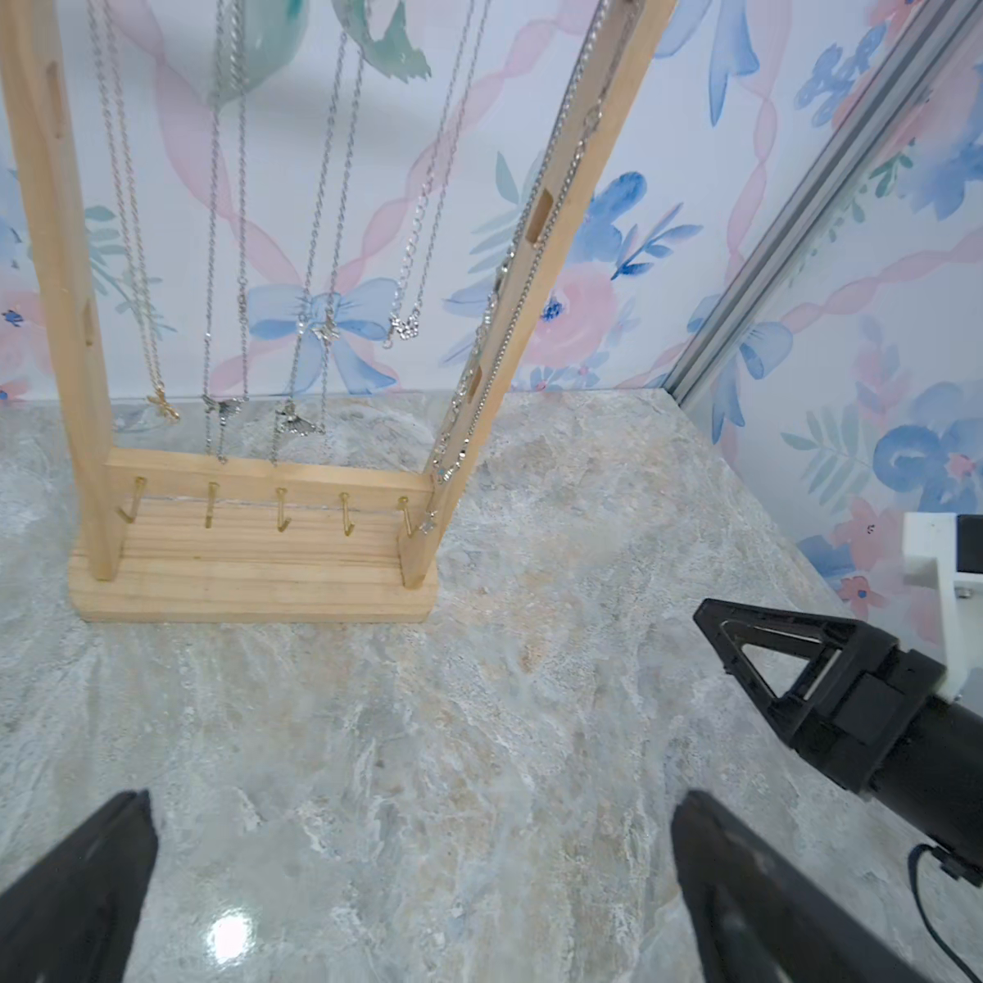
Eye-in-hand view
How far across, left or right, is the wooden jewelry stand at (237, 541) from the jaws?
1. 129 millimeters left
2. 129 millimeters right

1. 129 millimeters left

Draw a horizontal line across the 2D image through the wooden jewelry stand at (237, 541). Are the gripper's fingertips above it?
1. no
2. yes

1. no

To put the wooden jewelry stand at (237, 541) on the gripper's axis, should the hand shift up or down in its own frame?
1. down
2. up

1. down

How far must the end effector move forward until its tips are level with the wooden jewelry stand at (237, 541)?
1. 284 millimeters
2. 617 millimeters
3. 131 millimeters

1. 284 millimeters

